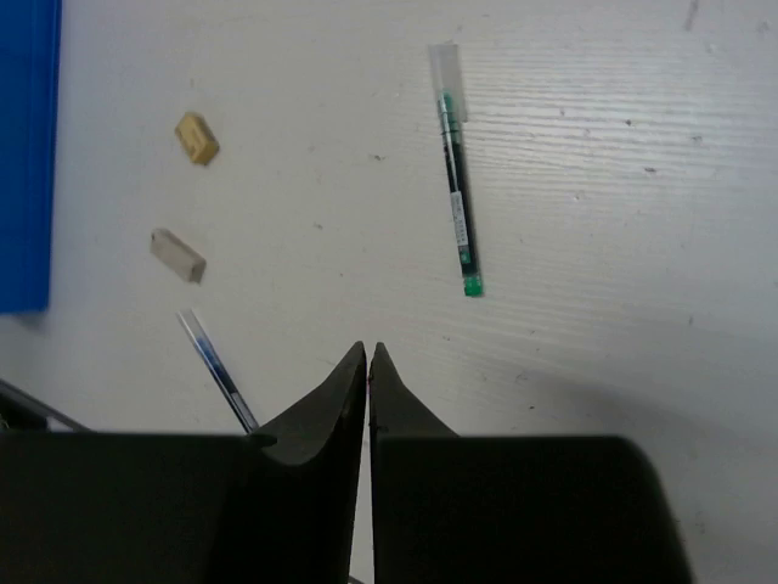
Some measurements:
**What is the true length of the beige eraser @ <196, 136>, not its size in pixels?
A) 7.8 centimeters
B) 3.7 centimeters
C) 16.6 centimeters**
B

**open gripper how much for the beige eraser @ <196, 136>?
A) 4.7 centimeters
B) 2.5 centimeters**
B

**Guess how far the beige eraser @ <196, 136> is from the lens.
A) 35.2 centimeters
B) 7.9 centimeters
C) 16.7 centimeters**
A

